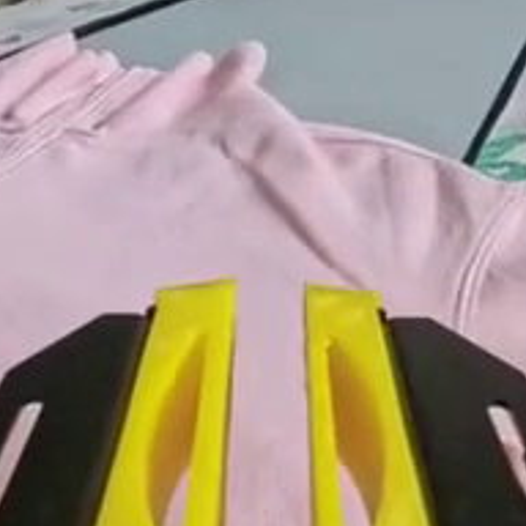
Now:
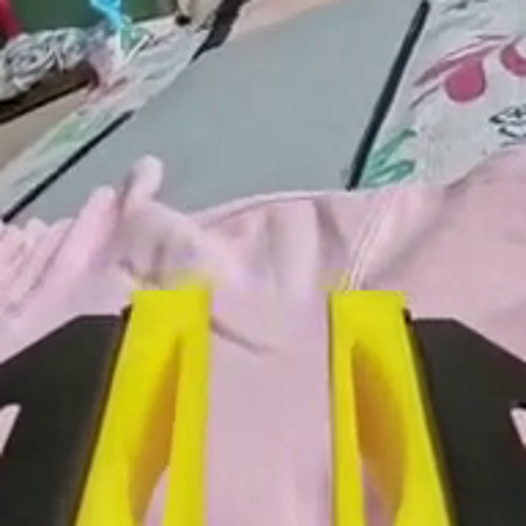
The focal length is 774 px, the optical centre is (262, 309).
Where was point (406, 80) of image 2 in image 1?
[524, 85]
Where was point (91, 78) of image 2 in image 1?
out of view
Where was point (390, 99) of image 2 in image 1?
[508, 97]
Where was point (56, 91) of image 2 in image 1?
out of view
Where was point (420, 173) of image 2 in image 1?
out of view
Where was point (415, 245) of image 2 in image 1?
out of view
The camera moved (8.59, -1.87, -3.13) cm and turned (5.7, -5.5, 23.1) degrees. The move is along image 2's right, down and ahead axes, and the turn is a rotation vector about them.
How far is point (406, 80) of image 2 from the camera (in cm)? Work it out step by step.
Same point in image 1: (524, 85)
Lens distortion: too large to triangulate
Depth by eye ≈ 73.0 cm
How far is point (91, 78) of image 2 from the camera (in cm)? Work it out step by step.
Same point in image 1: out of view, so can't triangulate
Depth by eye ≈ 202.7 cm
